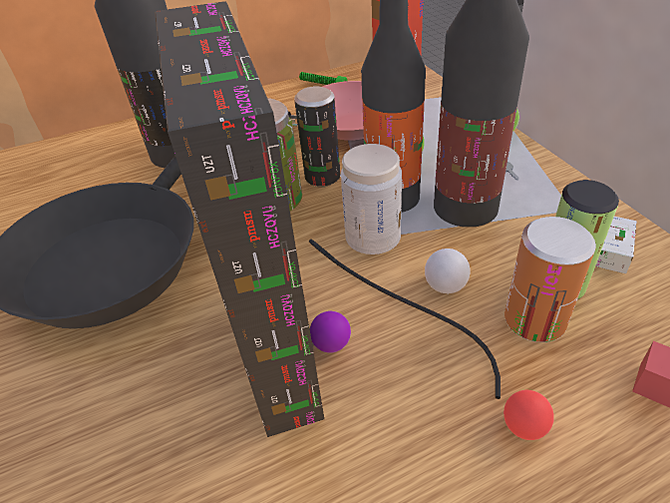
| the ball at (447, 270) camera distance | 0.566 m |
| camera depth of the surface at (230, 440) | 0.490 m |
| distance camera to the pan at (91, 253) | 0.690 m |
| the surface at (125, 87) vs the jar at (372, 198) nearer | the jar at (372, 198) |
